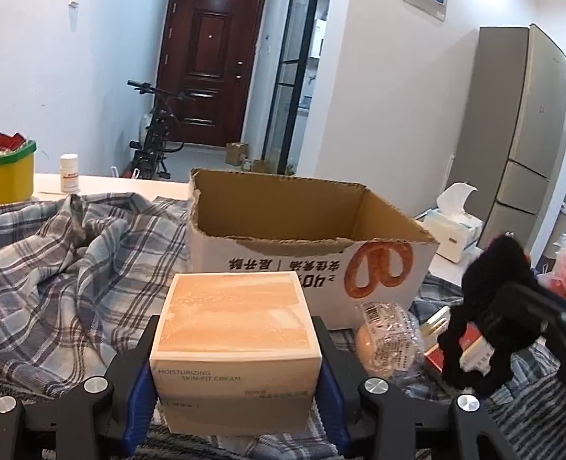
**Question:** Please report the distance between the lens and the open cardboard box at (289, 220). In inches, please. Leave out the unit.
**Answer:** 14.3

**Question:** How far would I have to move to get from the cream box at (234, 347) to the open cardboard box at (289, 220) in a straight line (inches)? Leave out the unit.
**Answer:** 11.0

**Question:** Range to the cream box at (234, 347) (inches)? Leave out the unit.
**Answer:** 3.5

**Question:** how far is it the surface at (215, 428) to the surface at (476, 184)
In inches, please. Leave out the unit.
**Answer:** 80.2

**Question:** Tell me: the surface at (215, 428) or the surface at (326, 63), which is nearer the camera?
**Answer:** surface at (215, 428)

**Question:** Between the surface at (374, 276) and the surface at (86, 299), which is further from where the shot was taken?
**Answer:** surface at (374, 276)

**Question:** What is the Euclidean distance between the surface at (374, 276) and the surface at (326, 63) (inches)? Leave out the unit.
**Answer:** 65.9

**Question:** What is the depth value of the surface at (463, 59) (inches)? Leave out the unit.
**Answer:** 63.2

